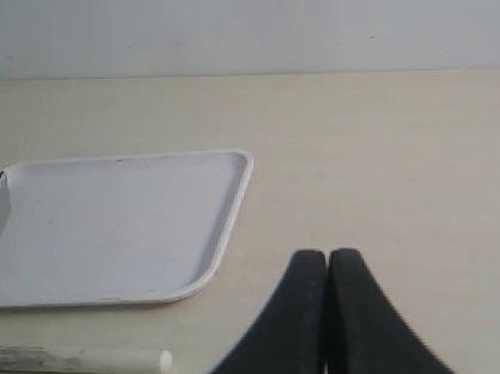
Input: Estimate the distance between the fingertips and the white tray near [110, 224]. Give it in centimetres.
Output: 40.7
